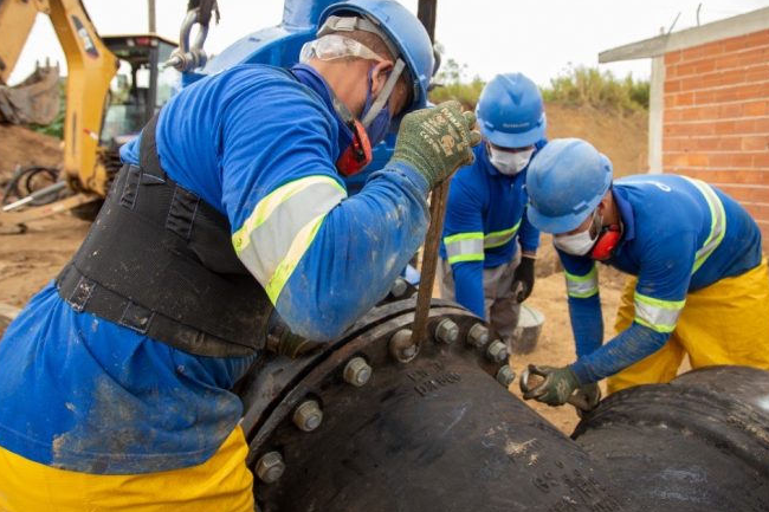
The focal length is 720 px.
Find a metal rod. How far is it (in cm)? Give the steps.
Pixel: (430, 260)
Opposite edges: (417, 344), (445, 180)
Size in the image = √((445 - 417)² + (344 - 180)²) = 166 px
True size ≈ 28.6 cm
Depth = focal length × true size / size in the image = 720 × 28.6 / 166 = 124.0 cm
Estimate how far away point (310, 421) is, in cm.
106.0
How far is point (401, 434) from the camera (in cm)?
107.0
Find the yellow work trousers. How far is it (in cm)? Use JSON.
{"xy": [108, 506], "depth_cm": 99.6}
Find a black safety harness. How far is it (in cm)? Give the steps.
Pixel: (166, 266)
Opposite edges: (104, 202), (249, 351)
Size in the image = √((249 - 104)² + (351 - 202)²) = 208 px
True size ≈ 29.6 cm
Depth = focal length × true size / size in the image = 720 × 29.6 / 208 = 102.5 cm
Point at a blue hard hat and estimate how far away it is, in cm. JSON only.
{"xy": [396, 37], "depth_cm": 118.6}
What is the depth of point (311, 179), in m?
0.871
